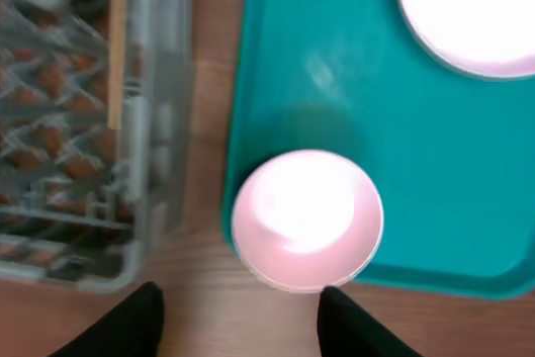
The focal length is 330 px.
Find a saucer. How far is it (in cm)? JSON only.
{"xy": [306, 216], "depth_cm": 29.8}
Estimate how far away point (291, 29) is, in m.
0.276
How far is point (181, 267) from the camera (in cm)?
33.5
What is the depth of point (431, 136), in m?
0.288
